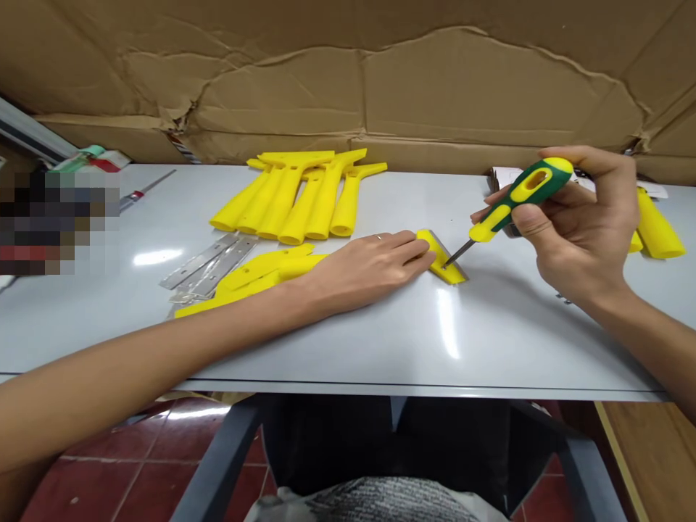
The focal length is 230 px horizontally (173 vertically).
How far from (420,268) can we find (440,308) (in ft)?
0.225

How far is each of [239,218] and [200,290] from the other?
4.63 inches

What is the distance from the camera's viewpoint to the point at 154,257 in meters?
0.333

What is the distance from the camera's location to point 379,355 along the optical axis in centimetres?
22.0

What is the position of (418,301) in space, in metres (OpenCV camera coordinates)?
(0.076, 0.057, 0.239)

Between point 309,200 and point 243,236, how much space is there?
105 mm

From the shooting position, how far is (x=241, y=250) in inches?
12.54

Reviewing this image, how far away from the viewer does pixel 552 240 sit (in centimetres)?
13.4

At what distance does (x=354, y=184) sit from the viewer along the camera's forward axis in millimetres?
340

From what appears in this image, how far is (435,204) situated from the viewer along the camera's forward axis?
31.0cm

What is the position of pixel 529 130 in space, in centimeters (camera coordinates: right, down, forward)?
(25.1, -24.4, 27.8)

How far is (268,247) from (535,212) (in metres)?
0.288

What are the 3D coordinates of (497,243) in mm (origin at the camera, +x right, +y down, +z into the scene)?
(185, -28, 259)

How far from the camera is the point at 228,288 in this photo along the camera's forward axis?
0.953 feet

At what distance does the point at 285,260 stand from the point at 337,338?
13.2 cm

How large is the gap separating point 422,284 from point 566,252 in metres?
0.141

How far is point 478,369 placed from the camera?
0.195 m

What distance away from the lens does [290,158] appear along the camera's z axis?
0.354 metres
